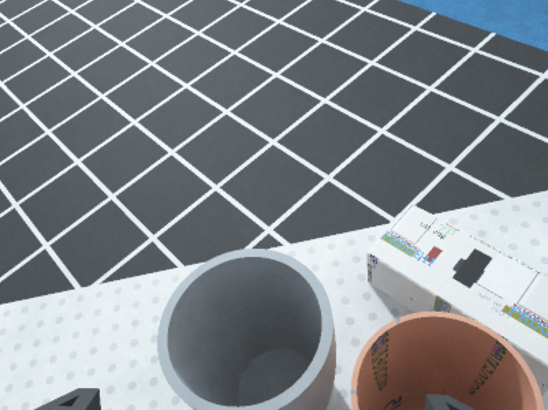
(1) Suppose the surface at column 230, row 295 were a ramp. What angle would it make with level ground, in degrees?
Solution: 87
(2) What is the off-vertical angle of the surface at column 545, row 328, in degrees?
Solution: 90
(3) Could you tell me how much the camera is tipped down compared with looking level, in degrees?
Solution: 51
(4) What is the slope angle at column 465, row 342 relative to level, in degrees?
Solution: 89
